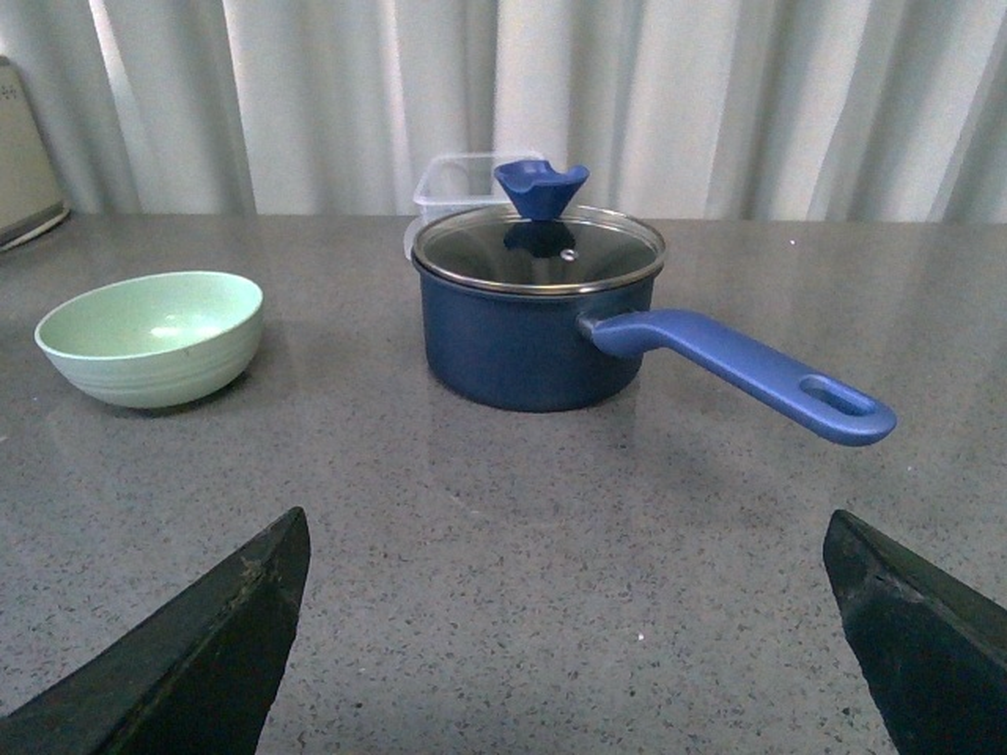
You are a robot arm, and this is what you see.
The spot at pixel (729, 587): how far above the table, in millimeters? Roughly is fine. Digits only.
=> 0
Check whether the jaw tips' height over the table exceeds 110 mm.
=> yes
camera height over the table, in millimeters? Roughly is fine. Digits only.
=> 226
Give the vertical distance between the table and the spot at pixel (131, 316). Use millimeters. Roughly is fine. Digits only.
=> 37
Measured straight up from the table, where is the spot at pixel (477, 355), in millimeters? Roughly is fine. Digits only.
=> 38
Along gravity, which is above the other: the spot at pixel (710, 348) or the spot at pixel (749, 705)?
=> spot at pixel (710, 348)
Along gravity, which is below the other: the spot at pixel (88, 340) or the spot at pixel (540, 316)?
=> spot at pixel (88, 340)
